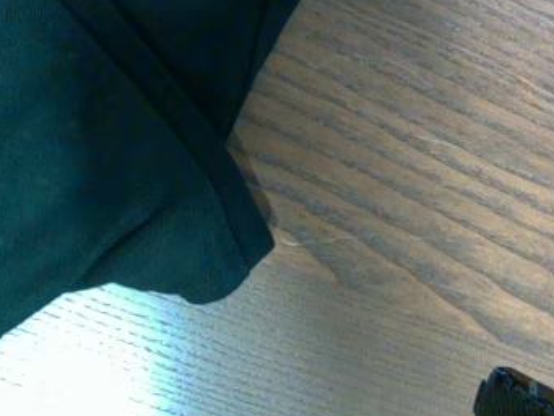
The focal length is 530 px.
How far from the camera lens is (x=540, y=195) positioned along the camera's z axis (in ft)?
0.78

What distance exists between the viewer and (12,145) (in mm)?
176

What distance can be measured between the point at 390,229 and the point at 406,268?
18 mm

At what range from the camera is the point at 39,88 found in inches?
6.91

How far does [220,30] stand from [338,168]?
72mm

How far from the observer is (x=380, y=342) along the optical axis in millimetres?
228

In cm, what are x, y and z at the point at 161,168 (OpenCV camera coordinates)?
(-4.1, -1.4, 18.6)

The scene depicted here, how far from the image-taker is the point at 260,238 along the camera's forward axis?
201 mm

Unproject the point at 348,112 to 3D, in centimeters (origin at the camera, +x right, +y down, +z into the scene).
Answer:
(2.8, -3.8, 21.7)

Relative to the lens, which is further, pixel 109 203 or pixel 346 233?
pixel 346 233

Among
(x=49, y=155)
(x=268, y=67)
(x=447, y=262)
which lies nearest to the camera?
(x=49, y=155)

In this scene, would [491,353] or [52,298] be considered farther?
[491,353]

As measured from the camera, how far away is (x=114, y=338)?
0.20m

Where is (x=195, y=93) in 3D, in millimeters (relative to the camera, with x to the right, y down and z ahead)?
(-30, -42, 193)

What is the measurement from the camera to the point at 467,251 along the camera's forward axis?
23.3 centimetres

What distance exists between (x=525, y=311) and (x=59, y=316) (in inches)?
7.82

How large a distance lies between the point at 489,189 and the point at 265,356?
11.9 cm

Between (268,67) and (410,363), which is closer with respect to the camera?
(268,67)

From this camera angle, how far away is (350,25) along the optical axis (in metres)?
0.21

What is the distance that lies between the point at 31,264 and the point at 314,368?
0.396ft

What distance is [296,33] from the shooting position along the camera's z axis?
8.29 inches

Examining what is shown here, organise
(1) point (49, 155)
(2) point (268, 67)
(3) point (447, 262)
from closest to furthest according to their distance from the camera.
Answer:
1. (1) point (49, 155)
2. (2) point (268, 67)
3. (3) point (447, 262)

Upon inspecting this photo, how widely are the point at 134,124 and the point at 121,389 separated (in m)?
0.11
